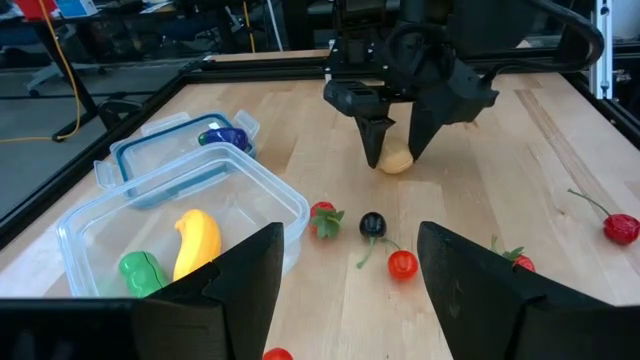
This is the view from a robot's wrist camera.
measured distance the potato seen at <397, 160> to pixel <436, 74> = 4.0 in.
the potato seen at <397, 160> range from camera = 14.3 in.
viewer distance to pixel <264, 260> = 3.3 in.
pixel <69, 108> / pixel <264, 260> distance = 133.9 in.
